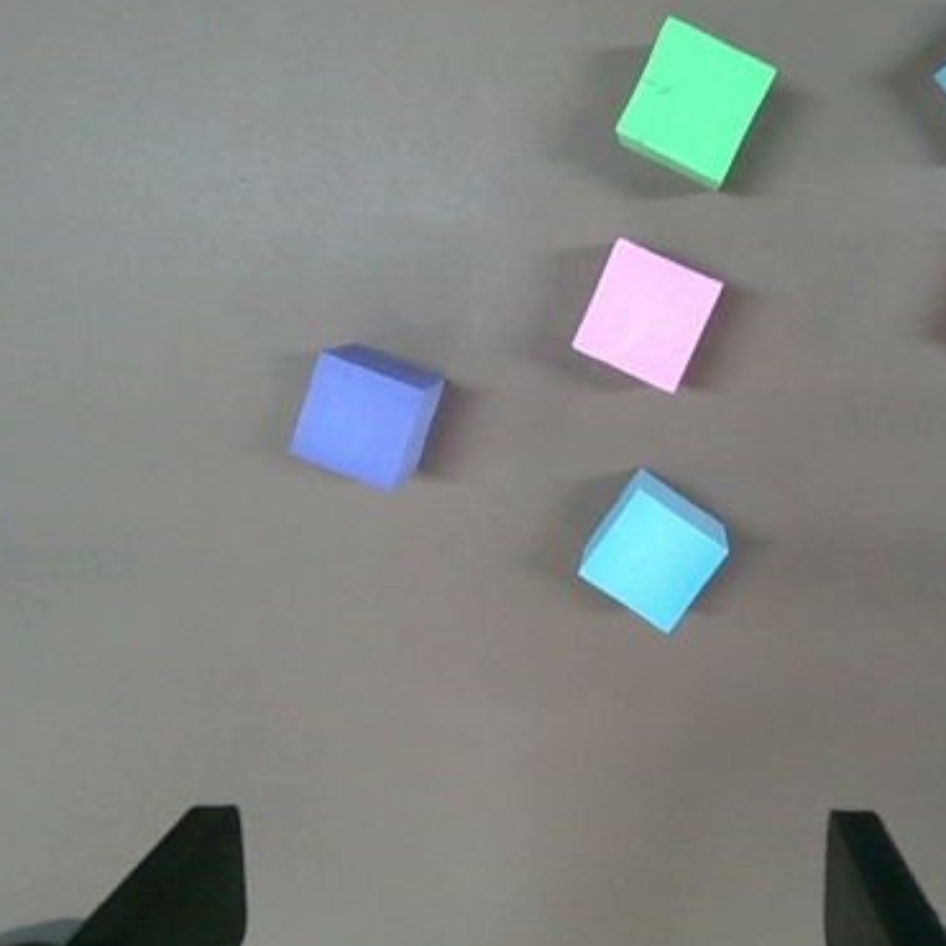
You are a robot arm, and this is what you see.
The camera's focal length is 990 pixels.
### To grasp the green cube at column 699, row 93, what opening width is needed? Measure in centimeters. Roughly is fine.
6 centimeters.

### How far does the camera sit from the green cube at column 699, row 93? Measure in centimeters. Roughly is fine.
49 centimeters.

